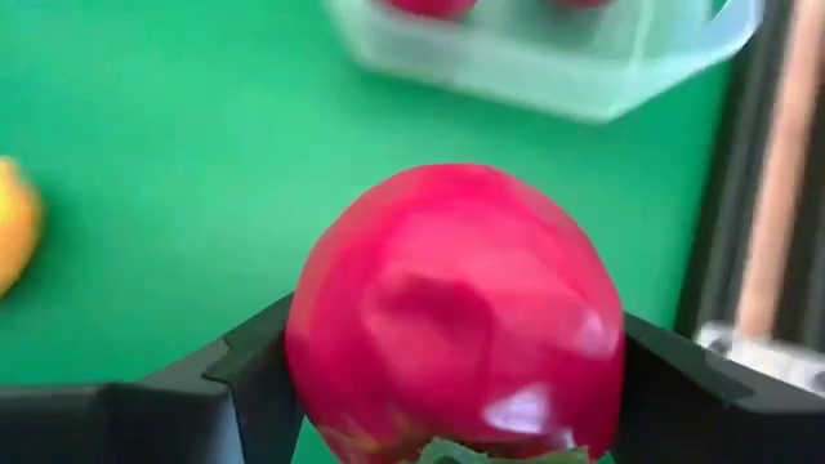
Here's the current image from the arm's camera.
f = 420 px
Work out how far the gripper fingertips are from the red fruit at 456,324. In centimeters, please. about 5 cm
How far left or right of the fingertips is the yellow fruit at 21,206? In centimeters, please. left: 22 cm
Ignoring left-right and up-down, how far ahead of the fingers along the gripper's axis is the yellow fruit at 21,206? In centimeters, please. about 12 cm
